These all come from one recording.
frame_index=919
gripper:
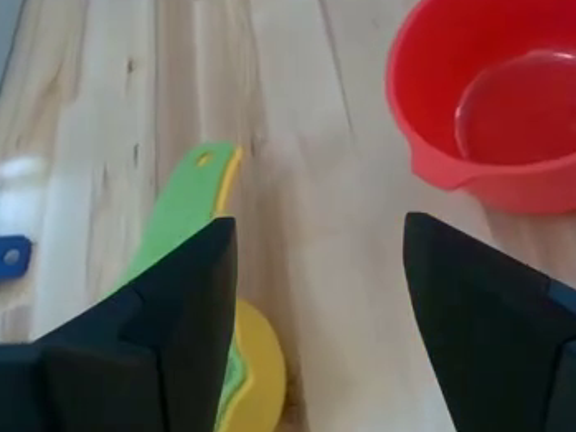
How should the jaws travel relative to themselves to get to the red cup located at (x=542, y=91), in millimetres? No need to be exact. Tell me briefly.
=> That's 98mm right, 4mm up and 108mm forward.
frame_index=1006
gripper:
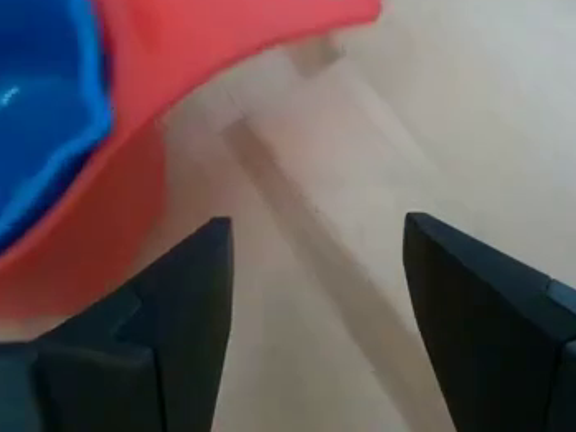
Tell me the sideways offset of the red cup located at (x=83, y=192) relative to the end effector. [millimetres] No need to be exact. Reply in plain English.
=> 43mm left to line up with the red cup located at (x=83, y=192).
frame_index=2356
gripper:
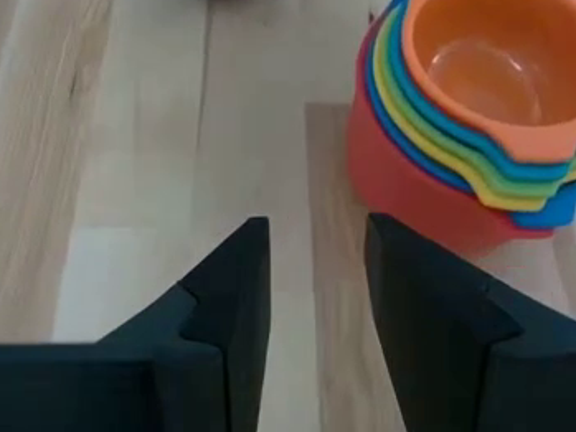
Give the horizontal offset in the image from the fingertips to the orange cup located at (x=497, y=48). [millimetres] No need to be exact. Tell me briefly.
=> Close to 66mm right.
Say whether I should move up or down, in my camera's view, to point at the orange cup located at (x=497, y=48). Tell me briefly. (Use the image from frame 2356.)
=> Up, toward the orange cup located at (x=497, y=48).
